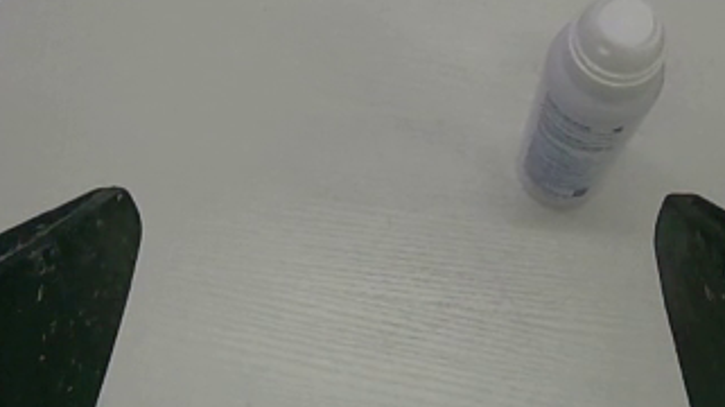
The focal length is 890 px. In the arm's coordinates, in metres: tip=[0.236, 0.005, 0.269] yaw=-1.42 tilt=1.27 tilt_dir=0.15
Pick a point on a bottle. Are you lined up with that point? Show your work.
Bottle: pixel (592, 100)
Going straight down, the gripper lands at: (411, 371)
Offset right in the picture ≈ 0.062 m
Offset up in the picture ≈ 0.075 m
Picture right, in the arm's axes = (cos(yaw), sin(yaw)) = (cos(-1.42), sin(-1.42)) = (0.150, -0.989)
Picture up, in the arm's axes = (-sin(yaw), cos(yaw)) = (0.989, 0.150)
Move = offset right × picture right + offset up × picture up = 0.062 × (0.150, -0.989) + 0.075 × (0.989, 0.150) = (0.083, -0.050) m
Target = tip + move = (0.236, 0.005) + (0.083, -0.050) = (0.319, -0.045) m
Length of the move = √(0.083² + (-0.050)²) = 0.097 m
Lined up (within 0.02 m)? 0.097 ≥ 0.02, so no
